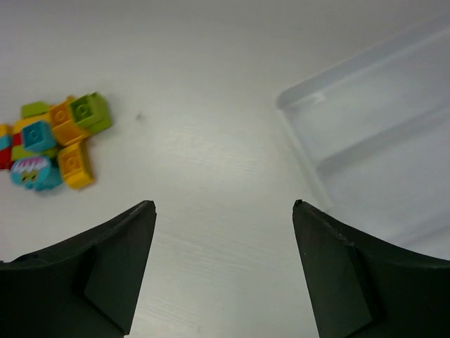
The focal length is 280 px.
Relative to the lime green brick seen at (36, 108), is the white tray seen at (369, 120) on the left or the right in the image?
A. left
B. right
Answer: B
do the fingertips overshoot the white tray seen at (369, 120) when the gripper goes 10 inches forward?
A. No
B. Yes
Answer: B
